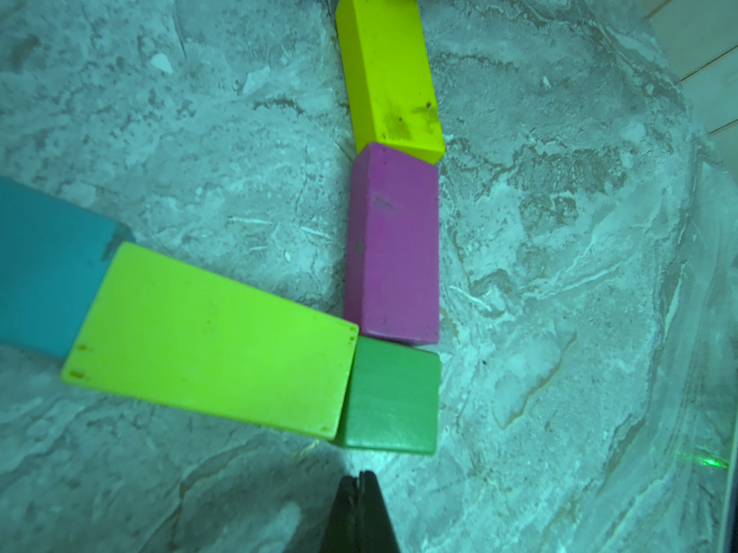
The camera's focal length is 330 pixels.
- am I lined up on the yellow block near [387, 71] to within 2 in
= No.
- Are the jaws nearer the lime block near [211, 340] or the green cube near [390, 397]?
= green cube
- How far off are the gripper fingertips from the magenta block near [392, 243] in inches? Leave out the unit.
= 2.7
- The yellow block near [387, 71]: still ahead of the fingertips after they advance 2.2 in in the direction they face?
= Yes.
